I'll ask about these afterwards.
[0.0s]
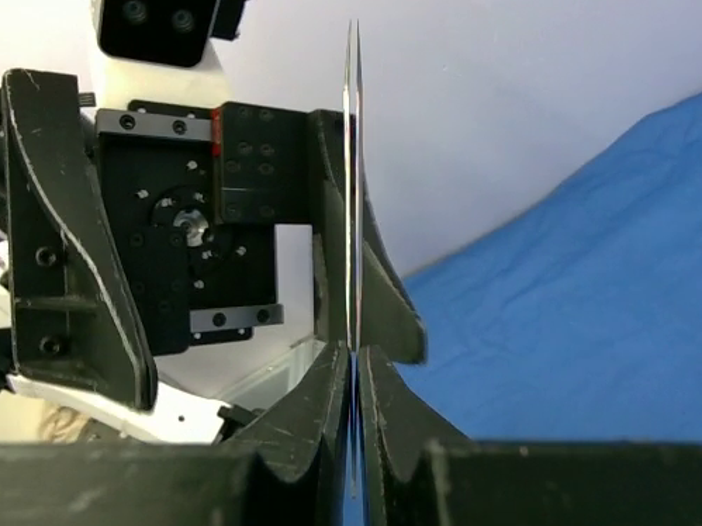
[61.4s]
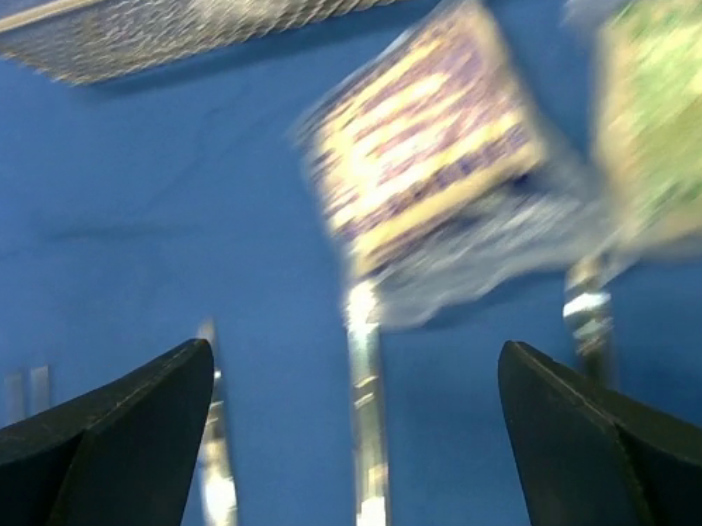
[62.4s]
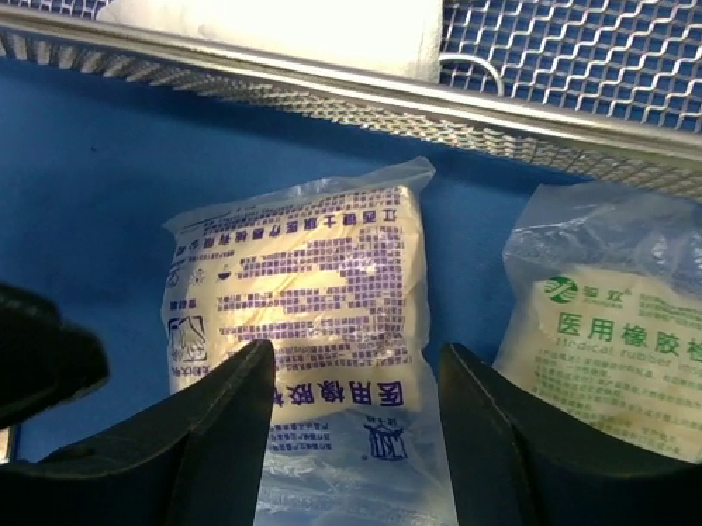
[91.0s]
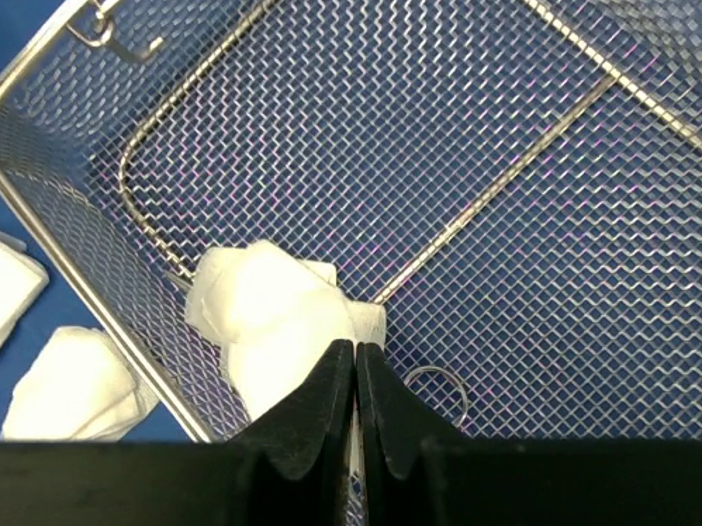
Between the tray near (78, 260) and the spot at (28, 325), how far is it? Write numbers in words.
ninety-seven millimetres
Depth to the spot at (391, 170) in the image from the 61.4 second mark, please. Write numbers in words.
two hundred three millimetres
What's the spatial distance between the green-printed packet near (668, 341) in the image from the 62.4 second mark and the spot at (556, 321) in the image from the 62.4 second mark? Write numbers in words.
twenty-nine millimetres
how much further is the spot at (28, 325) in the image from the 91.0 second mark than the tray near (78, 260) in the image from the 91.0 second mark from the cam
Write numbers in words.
sixty-eight millimetres
